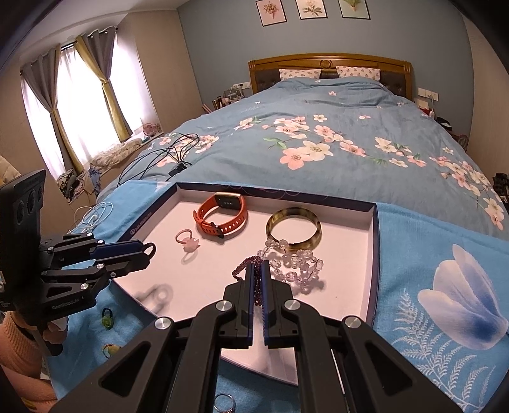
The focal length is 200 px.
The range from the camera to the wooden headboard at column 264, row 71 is 173.0 cm.
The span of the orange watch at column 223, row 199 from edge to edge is 6.6 cm.
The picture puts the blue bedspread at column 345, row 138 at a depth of 59.7 cm.
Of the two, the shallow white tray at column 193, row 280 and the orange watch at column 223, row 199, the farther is the orange watch.
